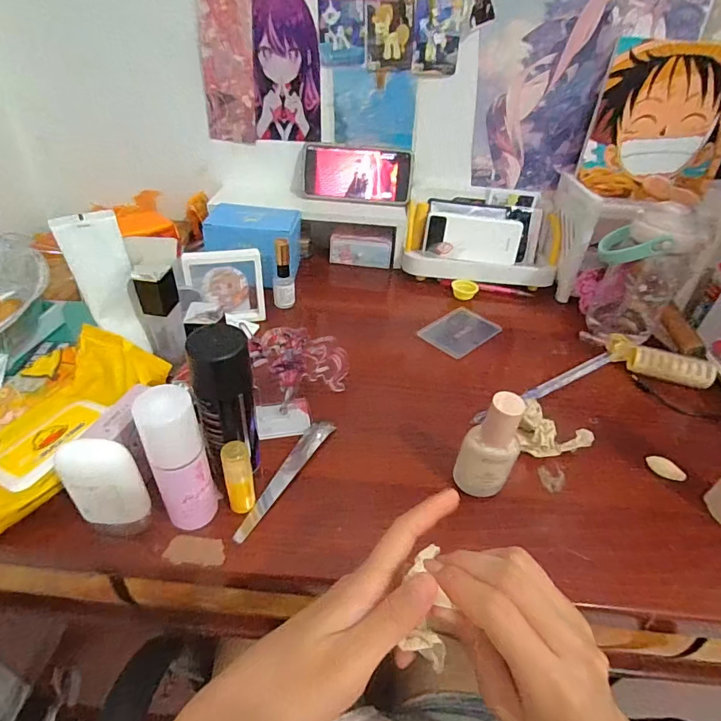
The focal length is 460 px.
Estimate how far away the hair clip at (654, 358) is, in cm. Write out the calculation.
Opposite edges: (605, 347), (715, 380)
True size parallel to the image plane ≈ 13.8 cm
Size in pixels = sqrt((715 - 605)^2 + (380 - 347)^2) = 115 px
Depth = focal length * true size / size in pixels = 460 * 13.8 / 115 = 55.2 cm
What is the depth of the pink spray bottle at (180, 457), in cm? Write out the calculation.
Opposite edges: (156, 386), (196, 530)
True size parallel to the image plane ≈ 10.9 cm
Size in pixels = sqrt((196 - 156)^2 + (530 - 386)^2) = 149 px
Depth = focal length * true size / size in pixels = 460 * 10.9 / 149 = 33.7 cm
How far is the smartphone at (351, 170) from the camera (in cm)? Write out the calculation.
Opposite edges: (303, 170), (410, 179)
True size parallel to the image plane ≈ 16.7 cm
Size in pixels = sqrt((410 - 303)^2 + (179 - 170)^2) = 107 px
Depth = focal length * true size / size in pixels = 460 * 16.7 / 107 = 71.8 cm
